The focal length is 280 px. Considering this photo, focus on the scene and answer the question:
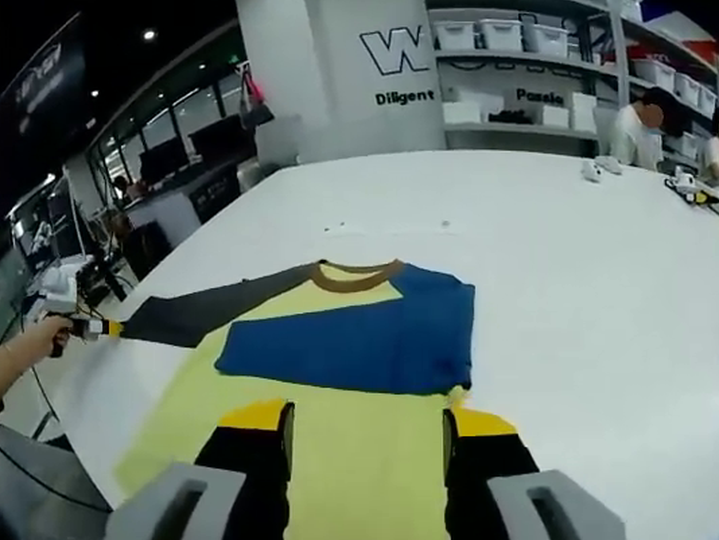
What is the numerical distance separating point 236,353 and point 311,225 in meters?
0.34

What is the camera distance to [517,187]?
0.58 meters

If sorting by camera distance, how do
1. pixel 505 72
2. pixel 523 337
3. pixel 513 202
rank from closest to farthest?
pixel 523 337, pixel 513 202, pixel 505 72

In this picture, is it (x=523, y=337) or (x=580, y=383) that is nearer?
(x=580, y=383)

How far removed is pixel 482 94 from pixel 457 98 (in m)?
0.21

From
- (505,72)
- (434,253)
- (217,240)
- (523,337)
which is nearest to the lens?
(523,337)

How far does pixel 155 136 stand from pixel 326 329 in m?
5.09

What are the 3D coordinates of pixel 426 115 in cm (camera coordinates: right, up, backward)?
(60.0, 141.1, -225.8)

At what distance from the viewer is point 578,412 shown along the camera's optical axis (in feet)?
0.58

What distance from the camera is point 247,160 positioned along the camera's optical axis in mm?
2306

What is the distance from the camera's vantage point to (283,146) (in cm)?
220.9

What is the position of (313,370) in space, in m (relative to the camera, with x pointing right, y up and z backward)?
(-0.049, -0.106, -0.283)

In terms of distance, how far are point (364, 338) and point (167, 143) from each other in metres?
3.13

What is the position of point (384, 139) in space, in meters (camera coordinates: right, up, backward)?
(0.101, 0.537, -1.078)

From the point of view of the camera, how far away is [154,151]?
2125mm

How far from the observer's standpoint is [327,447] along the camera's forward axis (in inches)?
8.33

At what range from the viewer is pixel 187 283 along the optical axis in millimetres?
502

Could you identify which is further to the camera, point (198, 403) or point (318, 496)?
point (198, 403)

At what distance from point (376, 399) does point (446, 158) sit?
82.4 centimetres

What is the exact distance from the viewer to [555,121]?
154.0 centimetres

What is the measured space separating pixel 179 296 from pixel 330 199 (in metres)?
0.42

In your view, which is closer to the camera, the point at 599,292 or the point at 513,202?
the point at 599,292

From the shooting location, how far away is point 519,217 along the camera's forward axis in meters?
0.47
